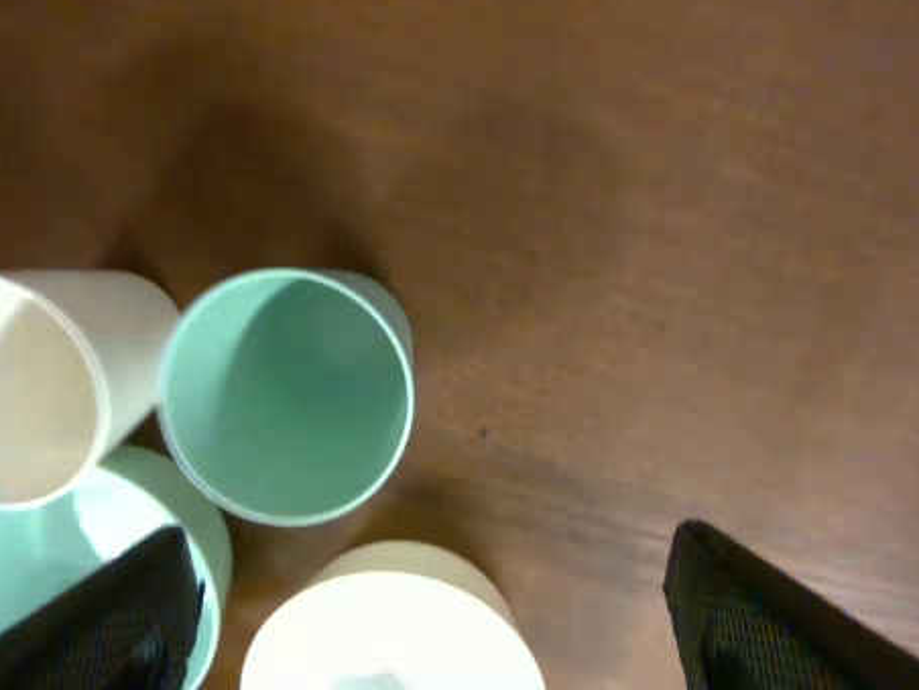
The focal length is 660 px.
Say someone nudges the pale green cup located at (x=5, y=556) straight toward the middle of the picture. Would it slide left or right?
a. left
b. right
Answer: b.
If the image were cropped to keep only x < width / 2, would the pale green cup located at (x=5, y=556) be cut out?
a. no
b. yes
Answer: a.
Turning the photo upside down by spinning it 180 degrees, on which side would the white cup located at (x=11, y=357) appear, left or right?
a. right
b. left
Answer: a.
For the slowest grab of the white cup located at (x=11, y=357), should the gripper parked at the right or left edge of the picture be used?
a. left
b. right
Answer: b.
